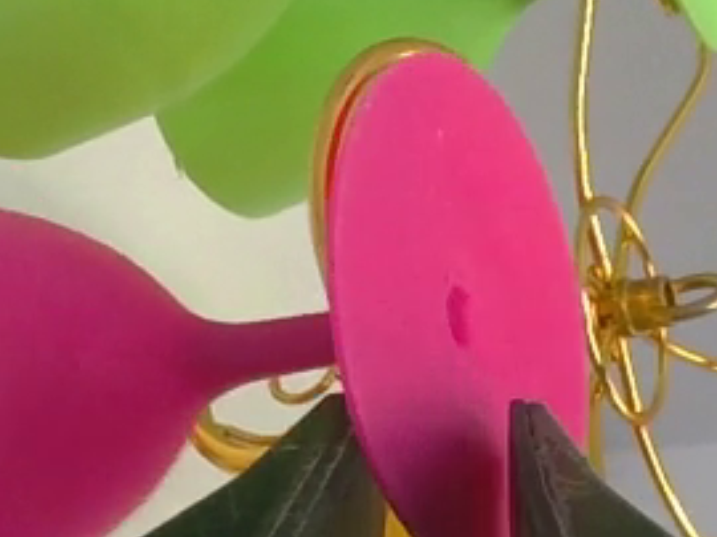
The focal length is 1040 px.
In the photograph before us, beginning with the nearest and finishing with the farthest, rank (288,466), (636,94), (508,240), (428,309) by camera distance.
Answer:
(288,466) → (428,309) → (508,240) → (636,94)

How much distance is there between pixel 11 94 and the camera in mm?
254

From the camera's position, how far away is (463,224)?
0.154 metres

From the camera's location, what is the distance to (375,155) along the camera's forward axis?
13.6cm

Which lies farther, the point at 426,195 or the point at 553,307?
the point at 553,307

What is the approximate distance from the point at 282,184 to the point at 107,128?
8.7 cm

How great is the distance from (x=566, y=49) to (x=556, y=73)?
0.072 feet

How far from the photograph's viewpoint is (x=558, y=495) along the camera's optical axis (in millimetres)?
100

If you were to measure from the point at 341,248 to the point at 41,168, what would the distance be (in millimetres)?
438

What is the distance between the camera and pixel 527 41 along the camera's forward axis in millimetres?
625

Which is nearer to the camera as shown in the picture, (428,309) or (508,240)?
(428,309)

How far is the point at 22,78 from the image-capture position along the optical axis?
251 mm

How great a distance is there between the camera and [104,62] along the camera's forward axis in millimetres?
248

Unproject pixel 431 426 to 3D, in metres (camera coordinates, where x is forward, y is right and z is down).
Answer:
(0.138, 0.010, 0.021)

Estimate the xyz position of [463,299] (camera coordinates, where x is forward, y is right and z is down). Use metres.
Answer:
(0.152, 0.016, 0.005)

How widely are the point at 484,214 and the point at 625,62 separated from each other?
50.0 cm

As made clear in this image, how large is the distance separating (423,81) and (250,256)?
52.6 cm

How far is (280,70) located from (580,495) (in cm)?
24.3

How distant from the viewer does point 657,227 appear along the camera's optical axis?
0.754 meters

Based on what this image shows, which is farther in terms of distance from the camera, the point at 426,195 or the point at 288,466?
the point at 426,195

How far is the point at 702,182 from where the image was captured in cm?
70.2

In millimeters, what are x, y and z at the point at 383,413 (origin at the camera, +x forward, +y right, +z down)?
(128, 3, 18)

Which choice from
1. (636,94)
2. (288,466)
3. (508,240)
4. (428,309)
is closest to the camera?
(288,466)
